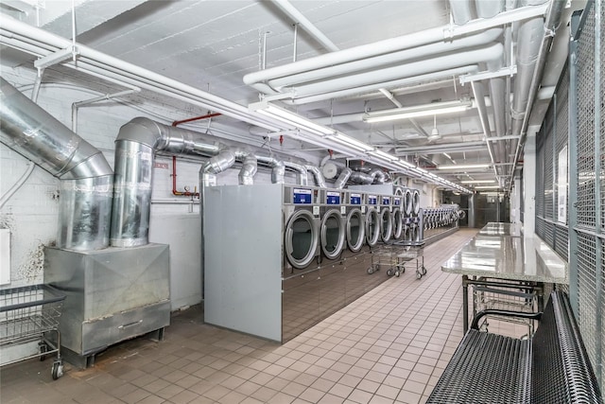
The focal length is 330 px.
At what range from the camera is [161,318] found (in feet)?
13.0

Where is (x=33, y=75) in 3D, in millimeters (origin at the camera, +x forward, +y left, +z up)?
(3750, 3047, 1435)

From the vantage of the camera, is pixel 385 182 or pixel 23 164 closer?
pixel 23 164

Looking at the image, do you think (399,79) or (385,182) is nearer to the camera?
(399,79)

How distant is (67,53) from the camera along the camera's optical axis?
2252mm

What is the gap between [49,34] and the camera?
2.15m

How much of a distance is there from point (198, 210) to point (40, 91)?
2658 millimetres

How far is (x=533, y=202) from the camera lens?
5.57 metres

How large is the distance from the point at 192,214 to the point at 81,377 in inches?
104

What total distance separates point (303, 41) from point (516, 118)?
2.44m

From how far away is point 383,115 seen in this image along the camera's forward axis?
160 inches

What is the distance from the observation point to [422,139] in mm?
7855

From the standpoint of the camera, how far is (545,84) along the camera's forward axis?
3203mm

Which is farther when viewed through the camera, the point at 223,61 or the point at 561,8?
the point at 223,61

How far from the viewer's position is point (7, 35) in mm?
2088

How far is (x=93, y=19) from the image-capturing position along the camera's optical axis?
249 centimetres

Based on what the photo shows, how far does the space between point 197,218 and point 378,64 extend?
3935 mm

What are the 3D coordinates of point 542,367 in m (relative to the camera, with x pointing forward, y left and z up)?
(1.64, -1.19, -0.82)

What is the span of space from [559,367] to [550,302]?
1090 millimetres

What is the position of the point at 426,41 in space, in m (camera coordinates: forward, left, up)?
(2.06, -0.77, 1.00)

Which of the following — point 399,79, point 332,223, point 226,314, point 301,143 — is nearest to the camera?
point 399,79

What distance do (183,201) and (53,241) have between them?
1876 mm

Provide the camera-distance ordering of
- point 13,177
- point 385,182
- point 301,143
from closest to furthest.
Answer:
point 13,177 < point 301,143 < point 385,182
